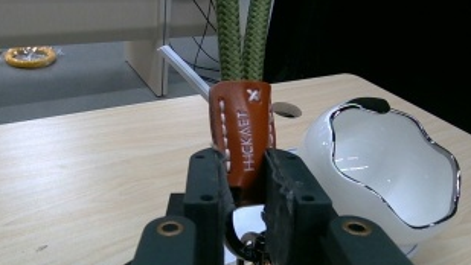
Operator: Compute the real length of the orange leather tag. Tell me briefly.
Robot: Probably 40 mm.
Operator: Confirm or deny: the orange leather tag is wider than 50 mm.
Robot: no
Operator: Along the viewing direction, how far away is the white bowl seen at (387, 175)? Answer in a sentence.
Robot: That's 336 mm.
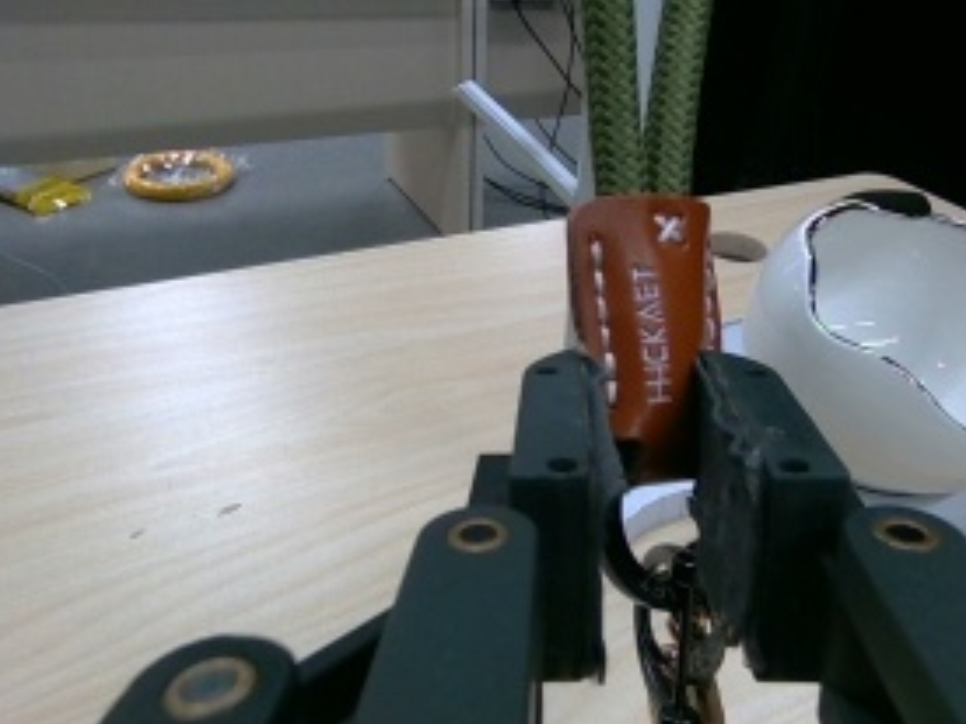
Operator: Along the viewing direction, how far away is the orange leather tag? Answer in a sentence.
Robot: That's 109 mm.
